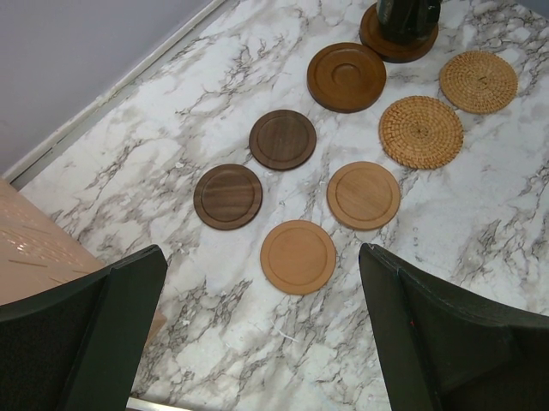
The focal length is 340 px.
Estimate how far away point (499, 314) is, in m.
0.070
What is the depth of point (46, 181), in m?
0.469
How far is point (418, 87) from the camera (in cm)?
46.2
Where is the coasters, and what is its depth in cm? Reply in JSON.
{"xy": [298, 256], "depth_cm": 40.3}
